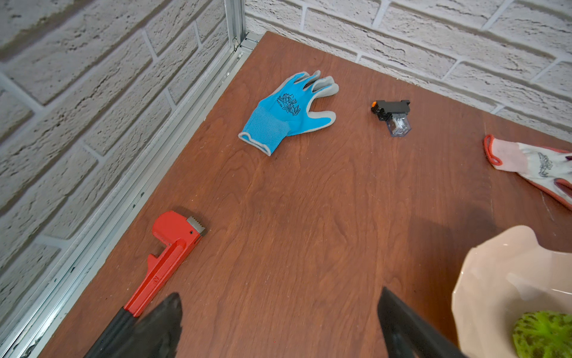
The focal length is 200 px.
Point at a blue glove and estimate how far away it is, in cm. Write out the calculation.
Location: (281, 117)
Edges: (277, 88), (299, 133)
Apparent span = sqrt((299 - 277)**2 + (133 - 88)**2) = 50 px
Physical span ~ 9.4 cm
Depth = focal length * physical span / apparent span = 200 * 9.4 / 50 = 37.6 cm
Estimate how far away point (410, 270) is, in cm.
28.8
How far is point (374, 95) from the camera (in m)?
0.433
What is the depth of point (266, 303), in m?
0.253
